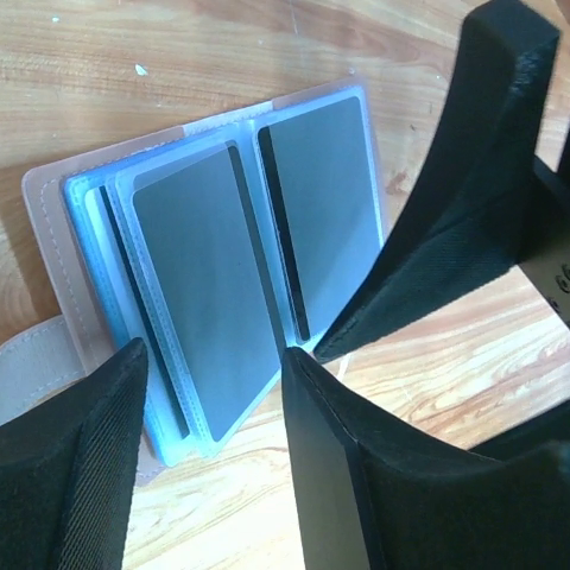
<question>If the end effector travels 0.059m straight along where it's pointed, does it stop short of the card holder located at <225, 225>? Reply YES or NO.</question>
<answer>NO</answer>
